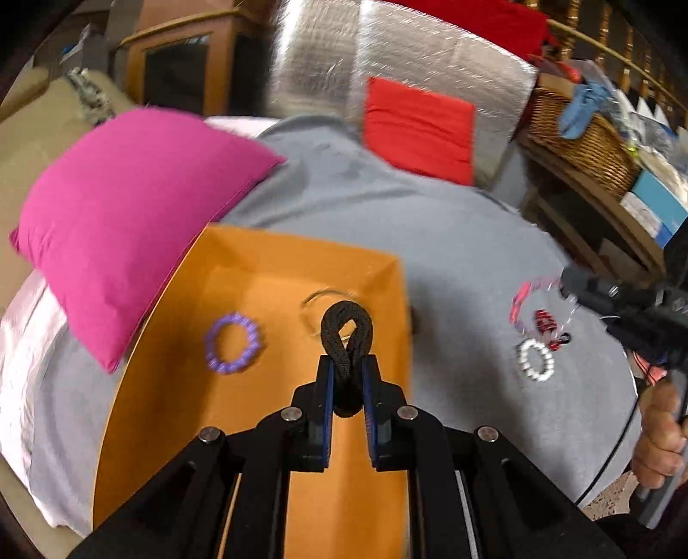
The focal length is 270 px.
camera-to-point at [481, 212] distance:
58.2 centimeters
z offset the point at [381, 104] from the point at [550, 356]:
44.7 centimeters
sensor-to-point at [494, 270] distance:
39.5 centimeters
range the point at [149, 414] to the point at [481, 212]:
73.3 centimeters
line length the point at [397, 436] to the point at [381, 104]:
95.6 centimeters
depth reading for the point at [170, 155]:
24.5 centimeters
